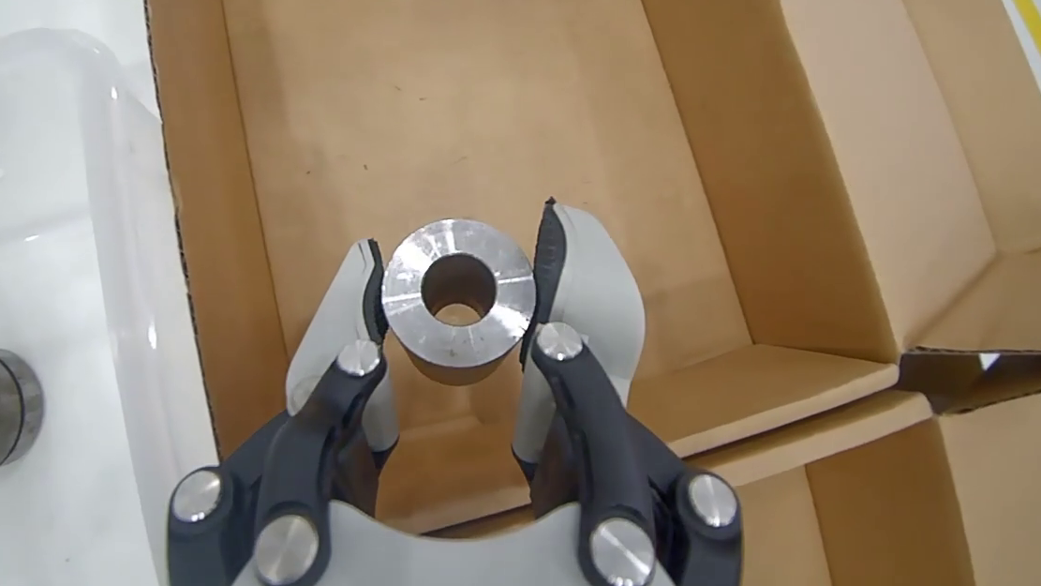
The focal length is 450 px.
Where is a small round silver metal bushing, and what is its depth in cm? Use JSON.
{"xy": [434, 262], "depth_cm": 11.4}
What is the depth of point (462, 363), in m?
0.105
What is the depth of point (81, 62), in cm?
10.6
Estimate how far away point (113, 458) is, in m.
0.183
